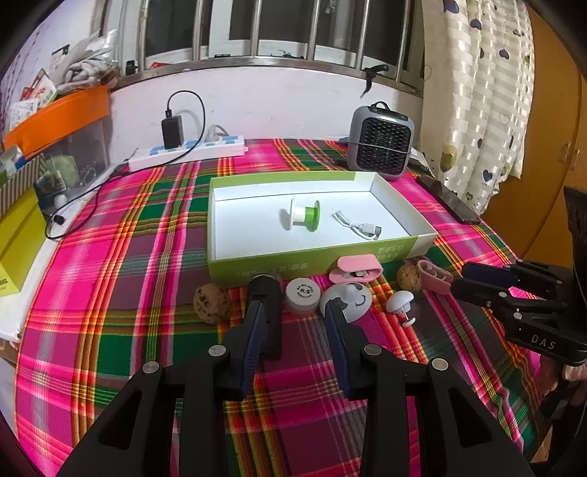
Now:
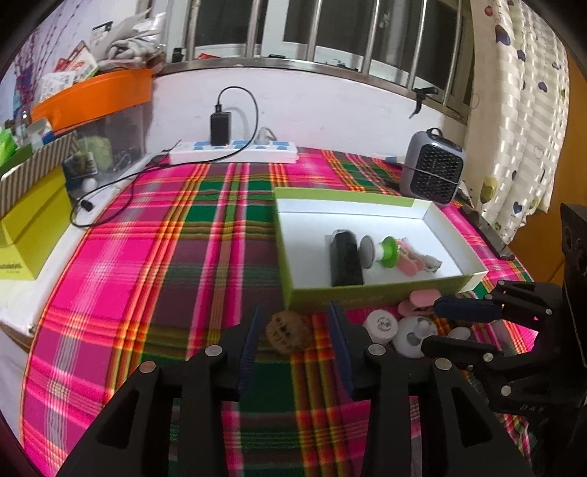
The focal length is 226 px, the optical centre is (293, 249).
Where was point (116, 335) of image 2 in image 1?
[82, 322]
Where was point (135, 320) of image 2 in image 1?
[96, 308]
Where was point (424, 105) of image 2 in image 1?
[375, 83]
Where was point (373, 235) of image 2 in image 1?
hidden
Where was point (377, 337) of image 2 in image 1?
[297, 304]
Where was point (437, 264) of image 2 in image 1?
[376, 230]
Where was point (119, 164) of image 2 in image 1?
[85, 178]
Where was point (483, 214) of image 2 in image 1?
[446, 182]
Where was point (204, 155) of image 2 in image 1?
[159, 159]
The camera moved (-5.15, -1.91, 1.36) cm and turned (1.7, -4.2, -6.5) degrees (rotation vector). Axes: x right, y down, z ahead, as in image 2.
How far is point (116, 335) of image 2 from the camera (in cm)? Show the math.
In image 1: (82, 322)
Lens distortion: too large to triangulate
Depth: about 13.2 cm
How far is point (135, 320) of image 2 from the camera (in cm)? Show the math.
In image 1: (96, 308)
Lens distortion: too large to triangulate
Depth: about 14.8 cm
